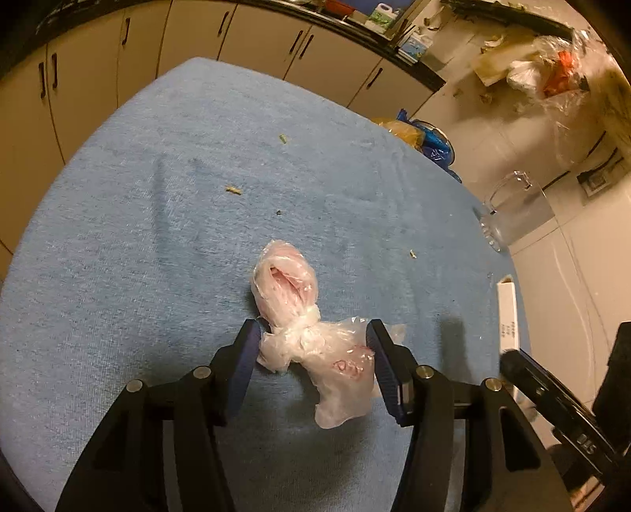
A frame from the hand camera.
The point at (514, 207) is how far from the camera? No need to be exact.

31 centimeters

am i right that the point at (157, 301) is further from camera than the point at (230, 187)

No

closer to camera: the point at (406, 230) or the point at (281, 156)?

The point at (281, 156)

